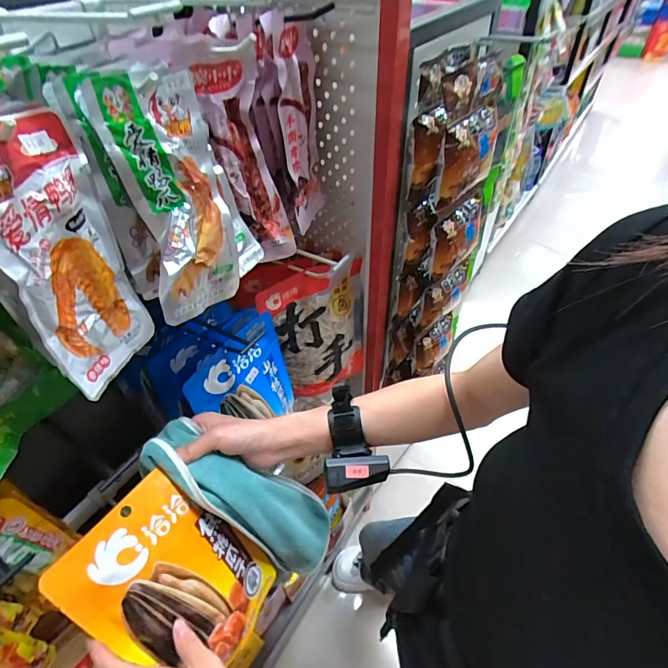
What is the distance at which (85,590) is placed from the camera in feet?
1.131

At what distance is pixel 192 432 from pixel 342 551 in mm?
976

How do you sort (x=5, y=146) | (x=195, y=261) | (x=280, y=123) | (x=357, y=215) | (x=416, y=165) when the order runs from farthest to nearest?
(x=357, y=215) → (x=416, y=165) → (x=280, y=123) → (x=195, y=261) → (x=5, y=146)

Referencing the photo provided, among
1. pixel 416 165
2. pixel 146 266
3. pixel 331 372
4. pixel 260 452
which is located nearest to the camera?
pixel 146 266

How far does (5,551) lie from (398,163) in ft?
2.067

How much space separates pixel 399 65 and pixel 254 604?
26.17 inches

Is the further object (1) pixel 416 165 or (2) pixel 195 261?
(1) pixel 416 165

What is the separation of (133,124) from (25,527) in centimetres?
40.7

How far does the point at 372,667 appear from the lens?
1.159m

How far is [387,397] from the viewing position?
445 millimetres

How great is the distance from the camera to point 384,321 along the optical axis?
0.789m

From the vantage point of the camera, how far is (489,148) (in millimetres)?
541

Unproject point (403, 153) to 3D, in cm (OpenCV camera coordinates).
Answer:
(9.1, -23.5, 53.9)

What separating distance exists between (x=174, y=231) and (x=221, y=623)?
0.390 meters

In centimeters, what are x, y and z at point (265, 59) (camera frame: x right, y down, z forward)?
(-7.8, -31.1, 46.7)

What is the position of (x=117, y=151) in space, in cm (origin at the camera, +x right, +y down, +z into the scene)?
(-15.6, -13.2, 29.7)

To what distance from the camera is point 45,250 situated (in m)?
0.278

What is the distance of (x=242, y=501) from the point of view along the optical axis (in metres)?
0.418

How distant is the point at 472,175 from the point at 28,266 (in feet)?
1.596

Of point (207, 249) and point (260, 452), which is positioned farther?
point (260, 452)

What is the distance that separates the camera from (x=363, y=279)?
0.687 metres

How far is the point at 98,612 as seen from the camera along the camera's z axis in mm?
351

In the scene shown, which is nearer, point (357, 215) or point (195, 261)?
point (195, 261)
